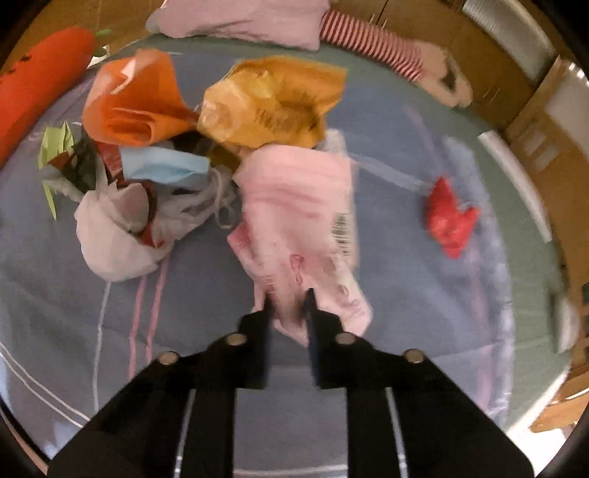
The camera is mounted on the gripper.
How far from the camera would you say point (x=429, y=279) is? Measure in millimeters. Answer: 197 mm
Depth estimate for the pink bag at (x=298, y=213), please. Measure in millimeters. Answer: 109 mm
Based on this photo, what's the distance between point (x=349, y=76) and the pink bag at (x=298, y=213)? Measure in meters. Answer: 0.483 m
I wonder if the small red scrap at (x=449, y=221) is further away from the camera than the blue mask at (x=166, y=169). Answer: yes
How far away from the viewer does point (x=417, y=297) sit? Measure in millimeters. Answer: 184 mm
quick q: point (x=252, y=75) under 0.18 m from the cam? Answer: yes
